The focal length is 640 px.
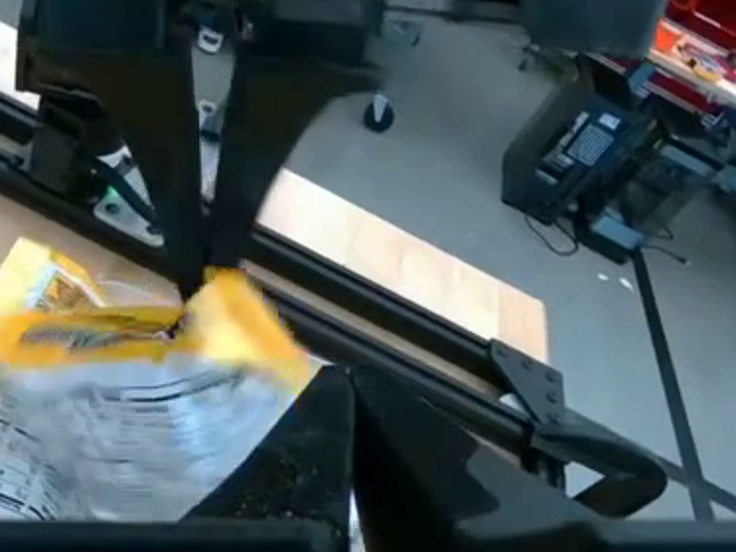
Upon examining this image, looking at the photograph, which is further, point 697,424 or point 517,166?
point 517,166

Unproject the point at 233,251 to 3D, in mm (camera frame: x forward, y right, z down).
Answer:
(155, -34, -6)

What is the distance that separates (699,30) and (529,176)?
5.890 ft

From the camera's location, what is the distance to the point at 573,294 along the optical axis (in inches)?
94.79

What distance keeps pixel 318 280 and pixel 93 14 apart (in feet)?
1.140

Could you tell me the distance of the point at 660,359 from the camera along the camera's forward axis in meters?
2.368

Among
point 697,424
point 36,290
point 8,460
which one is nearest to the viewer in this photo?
point 8,460

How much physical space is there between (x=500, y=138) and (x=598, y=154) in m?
0.668

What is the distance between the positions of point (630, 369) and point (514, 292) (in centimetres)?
181.1

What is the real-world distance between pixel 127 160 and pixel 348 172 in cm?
189.3

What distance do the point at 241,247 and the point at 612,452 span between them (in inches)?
14.04

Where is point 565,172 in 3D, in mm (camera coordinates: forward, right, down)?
(2588, 747, -400)

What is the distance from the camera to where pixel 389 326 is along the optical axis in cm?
47.3

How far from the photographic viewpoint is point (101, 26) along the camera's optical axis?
11.7cm

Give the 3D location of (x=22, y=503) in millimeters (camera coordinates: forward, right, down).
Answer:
(190, -110, 73)

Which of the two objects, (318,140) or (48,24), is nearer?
(48,24)

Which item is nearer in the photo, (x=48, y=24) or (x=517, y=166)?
(x=48, y=24)

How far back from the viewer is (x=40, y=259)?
23.0 centimetres

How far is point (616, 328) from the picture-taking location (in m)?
2.385

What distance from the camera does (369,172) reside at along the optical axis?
2.356 m

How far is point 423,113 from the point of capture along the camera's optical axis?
2938 mm

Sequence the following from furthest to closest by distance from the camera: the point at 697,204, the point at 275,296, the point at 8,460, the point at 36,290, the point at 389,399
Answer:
the point at 697,204
the point at 275,296
the point at 36,290
the point at 8,460
the point at 389,399

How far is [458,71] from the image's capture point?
3.518 m
